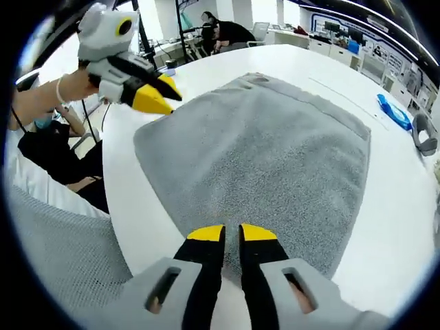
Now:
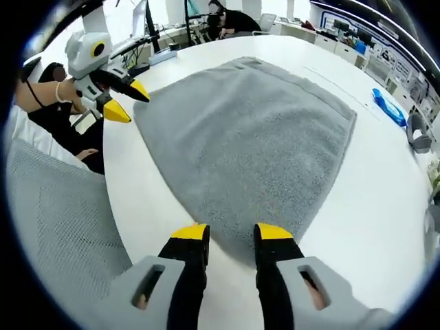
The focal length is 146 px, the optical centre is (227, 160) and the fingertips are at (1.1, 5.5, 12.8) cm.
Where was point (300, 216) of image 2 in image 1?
[329, 260]
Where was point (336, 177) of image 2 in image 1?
[359, 209]
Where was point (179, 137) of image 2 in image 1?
[188, 175]
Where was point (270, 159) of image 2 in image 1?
[298, 203]
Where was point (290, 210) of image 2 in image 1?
[320, 255]
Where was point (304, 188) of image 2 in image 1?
[332, 229]
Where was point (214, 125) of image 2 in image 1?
[227, 158]
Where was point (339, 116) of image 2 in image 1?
[356, 137]
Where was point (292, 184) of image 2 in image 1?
[321, 228]
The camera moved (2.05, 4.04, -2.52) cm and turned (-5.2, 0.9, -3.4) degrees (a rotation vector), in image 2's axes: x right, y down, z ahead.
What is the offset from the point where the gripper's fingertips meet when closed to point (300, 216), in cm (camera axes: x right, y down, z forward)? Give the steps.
Match in image 1: (329, 260)
Lens distortion: too large to triangulate
Depth ≈ 13.4 cm
Right of the camera ≈ 7.8 cm
Down from the camera ≈ 6.0 cm
From the fingertips = (right, down, depth) - fingertips = (7.8, 6.0, 13.4) - (1.1, 5.5, 12.8) = (6.7, 0.5, 0.6) cm
If I closed now, would that point be between the fingertips? no
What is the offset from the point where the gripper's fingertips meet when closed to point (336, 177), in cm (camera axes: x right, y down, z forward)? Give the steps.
Match in image 1: (359, 209)
Lens distortion: too large to triangulate
Depth ≈ 15.3 cm
Right of the camera ≈ 14.4 cm
Down from the camera ≈ 2.3 cm
From the fingertips = (right, down, depth) - fingertips = (14.4, 2.3, 15.3) - (1.1, 5.5, 12.8) = (13.3, -3.2, 2.5) cm
If I closed now, would that point be between the fingertips? no
